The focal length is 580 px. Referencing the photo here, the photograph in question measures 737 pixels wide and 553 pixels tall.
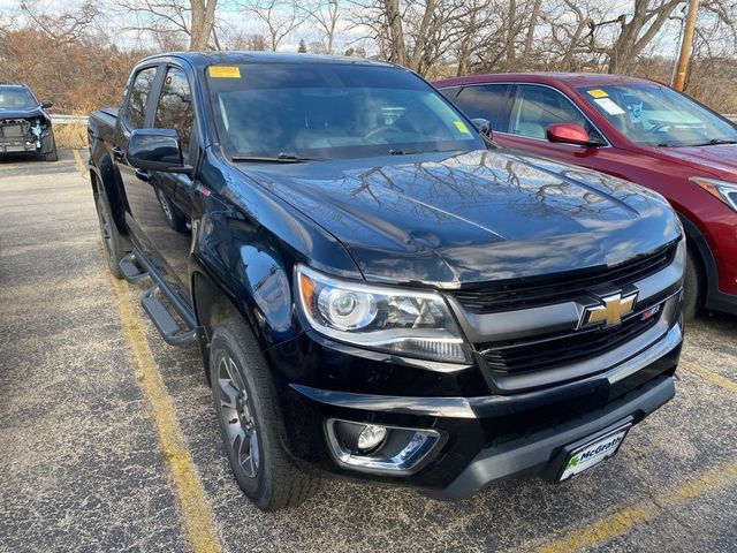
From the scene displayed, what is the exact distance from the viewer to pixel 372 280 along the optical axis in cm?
173

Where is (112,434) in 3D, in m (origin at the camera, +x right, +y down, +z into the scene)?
(-1.26, 0.78, 2.87)

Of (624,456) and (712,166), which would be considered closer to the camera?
(624,456)

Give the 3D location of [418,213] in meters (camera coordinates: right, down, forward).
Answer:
(0.17, -0.22, 2.01)

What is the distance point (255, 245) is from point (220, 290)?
0.31 metres

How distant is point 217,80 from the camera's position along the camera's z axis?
2949 mm

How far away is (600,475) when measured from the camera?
8.55 ft

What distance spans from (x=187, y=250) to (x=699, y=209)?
3.20m

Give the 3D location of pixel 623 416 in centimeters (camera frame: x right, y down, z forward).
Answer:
(90, 49, 205)

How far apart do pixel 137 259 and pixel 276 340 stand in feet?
9.45

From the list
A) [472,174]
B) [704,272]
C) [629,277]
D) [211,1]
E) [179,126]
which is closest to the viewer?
[629,277]

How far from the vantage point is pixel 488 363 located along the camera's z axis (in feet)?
5.81

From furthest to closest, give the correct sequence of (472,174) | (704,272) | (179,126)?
(704,272), (179,126), (472,174)

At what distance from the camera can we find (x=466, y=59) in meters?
17.9

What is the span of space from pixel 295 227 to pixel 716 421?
251 cm

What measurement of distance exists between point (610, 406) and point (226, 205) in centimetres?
164

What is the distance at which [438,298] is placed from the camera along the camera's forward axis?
173 cm

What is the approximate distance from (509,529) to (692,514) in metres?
0.77

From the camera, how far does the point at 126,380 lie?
341 centimetres

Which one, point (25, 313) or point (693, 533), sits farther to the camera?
point (25, 313)

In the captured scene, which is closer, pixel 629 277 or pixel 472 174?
pixel 629 277

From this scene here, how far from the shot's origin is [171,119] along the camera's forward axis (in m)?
3.29

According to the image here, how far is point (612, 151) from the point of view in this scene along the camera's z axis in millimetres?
4488
